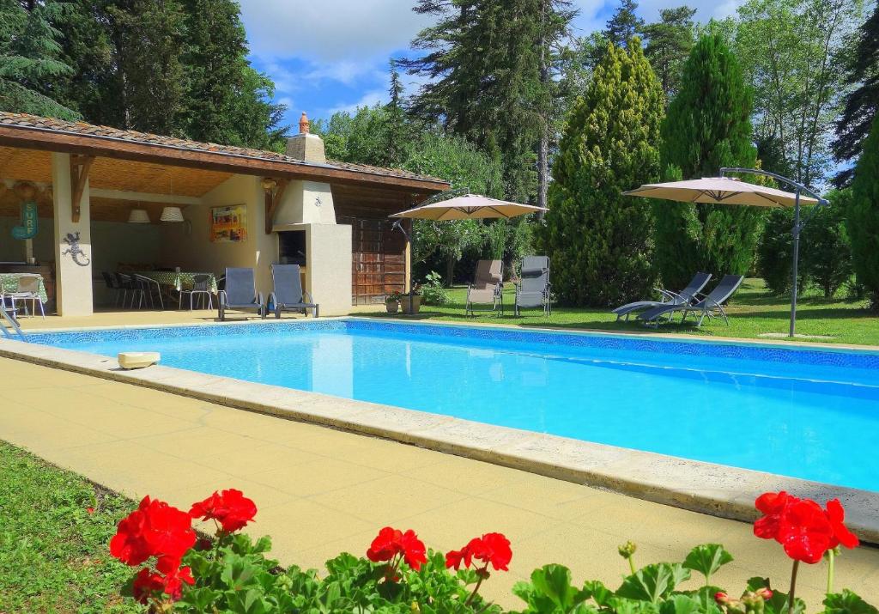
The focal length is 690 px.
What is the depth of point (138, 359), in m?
6.000
